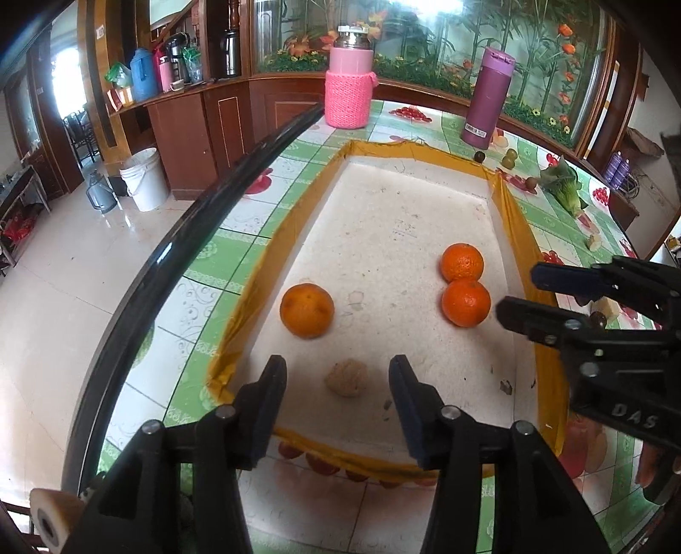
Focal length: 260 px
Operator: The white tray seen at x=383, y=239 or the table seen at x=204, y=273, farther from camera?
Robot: white tray
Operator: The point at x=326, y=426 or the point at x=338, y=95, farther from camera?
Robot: point at x=338, y=95
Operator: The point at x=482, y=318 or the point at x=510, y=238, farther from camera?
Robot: point at x=510, y=238
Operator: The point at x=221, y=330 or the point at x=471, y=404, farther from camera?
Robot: point at x=221, y=330
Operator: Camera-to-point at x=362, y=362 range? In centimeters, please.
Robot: 15.3
